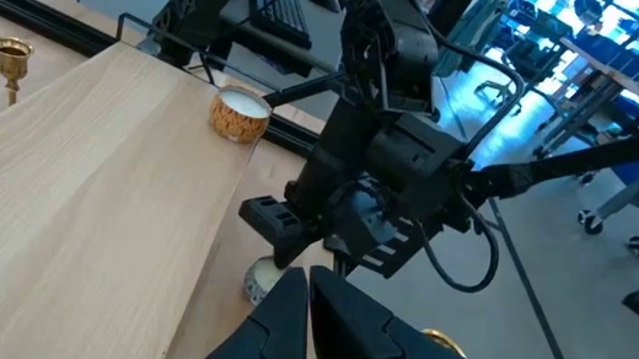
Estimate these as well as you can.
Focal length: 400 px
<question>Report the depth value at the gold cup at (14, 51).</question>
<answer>roughly 36.3 centimetres</answer>
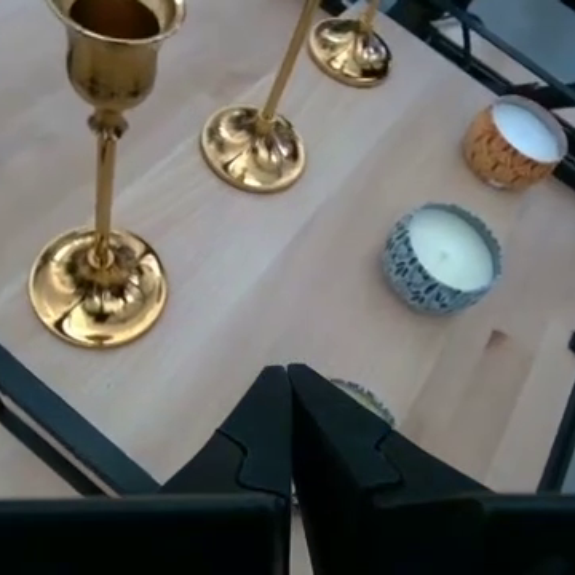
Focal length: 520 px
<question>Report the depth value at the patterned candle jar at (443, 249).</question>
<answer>roughly 29.0 centimetres</answer>
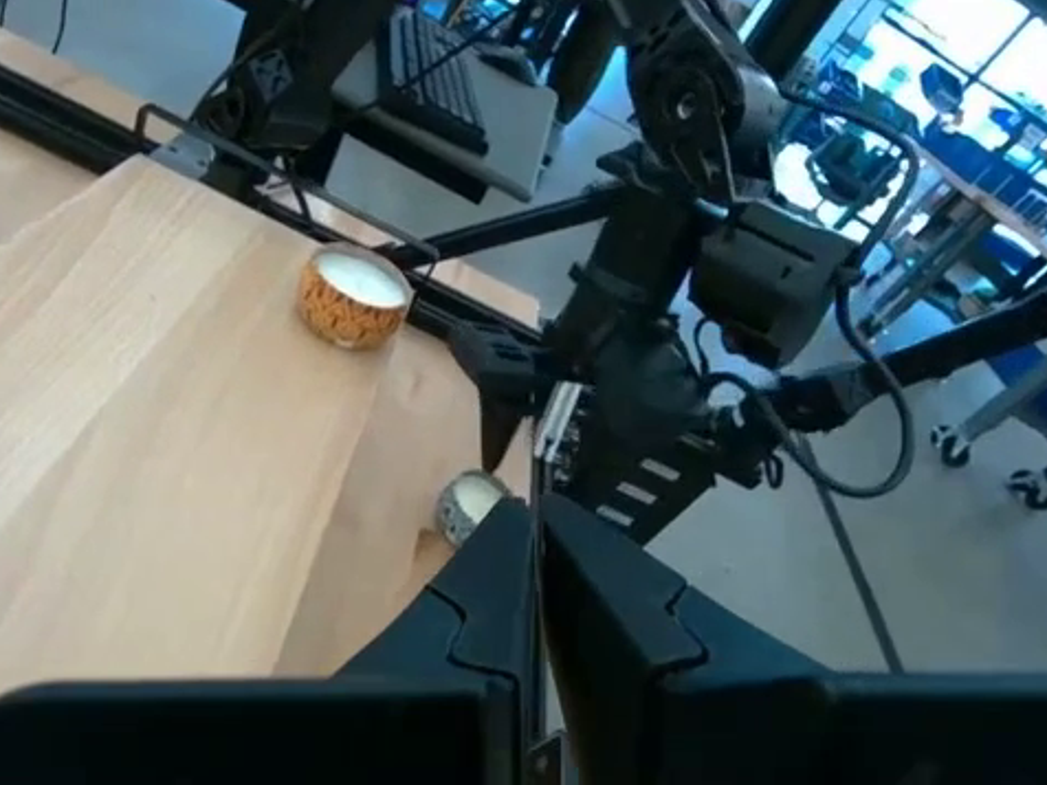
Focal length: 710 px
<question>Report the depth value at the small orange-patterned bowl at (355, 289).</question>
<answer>roughly 39.3 centimetres</answer>
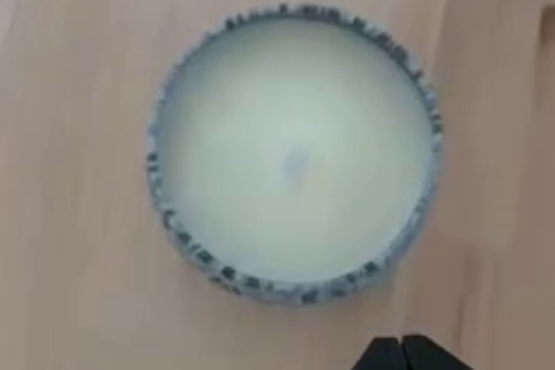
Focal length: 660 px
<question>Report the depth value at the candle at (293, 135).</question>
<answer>roughly 13.8 centimetres</answer>
